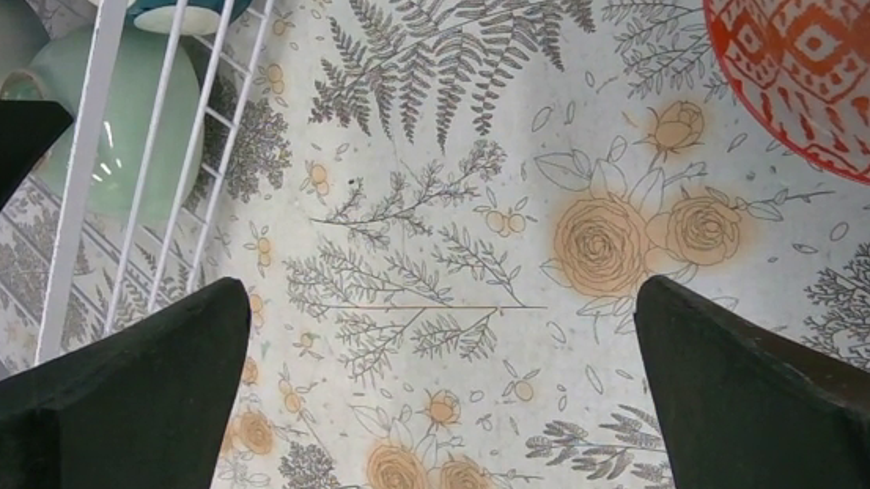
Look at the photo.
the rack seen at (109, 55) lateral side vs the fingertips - left
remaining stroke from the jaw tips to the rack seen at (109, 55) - 12.2 cm
